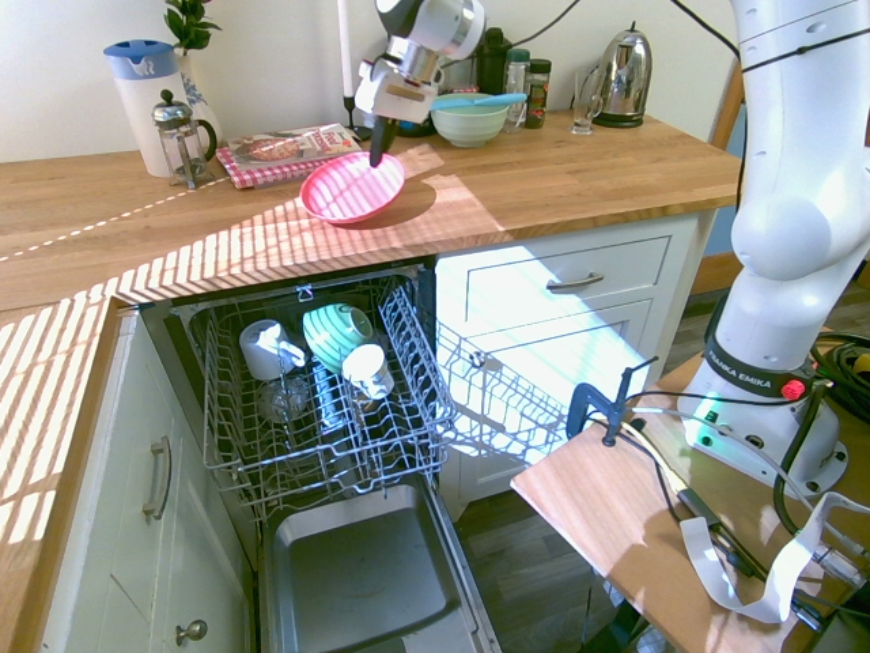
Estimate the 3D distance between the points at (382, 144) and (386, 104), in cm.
8.4
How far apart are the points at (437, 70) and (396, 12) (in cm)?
21.4
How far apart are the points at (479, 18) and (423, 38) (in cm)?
9.5
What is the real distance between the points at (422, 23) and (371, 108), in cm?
16.1
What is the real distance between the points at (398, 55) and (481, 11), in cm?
15.7
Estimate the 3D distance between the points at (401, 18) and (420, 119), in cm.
27.9
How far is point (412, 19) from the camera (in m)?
0.781
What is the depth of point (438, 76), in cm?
99.7
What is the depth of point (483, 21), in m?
0.837
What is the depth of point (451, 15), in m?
0.804
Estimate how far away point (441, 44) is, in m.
0.836
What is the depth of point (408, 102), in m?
0.984
